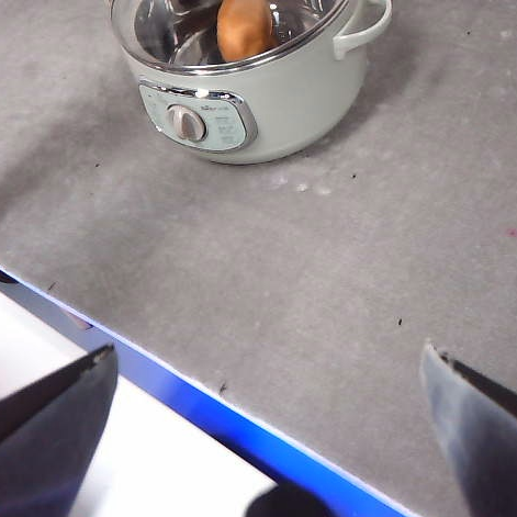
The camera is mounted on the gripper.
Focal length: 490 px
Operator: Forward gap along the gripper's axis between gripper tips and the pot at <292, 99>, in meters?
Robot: Approximately 0.363 meters.
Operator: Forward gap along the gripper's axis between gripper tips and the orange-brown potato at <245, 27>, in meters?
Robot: Approximately 0.431 meters.
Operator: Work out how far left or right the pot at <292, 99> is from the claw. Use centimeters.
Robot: Something like 1.4 centimeters to the right.
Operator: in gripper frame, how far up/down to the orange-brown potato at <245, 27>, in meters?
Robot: Shift 0.111 meters up.
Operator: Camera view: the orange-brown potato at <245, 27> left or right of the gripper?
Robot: The answer is left.
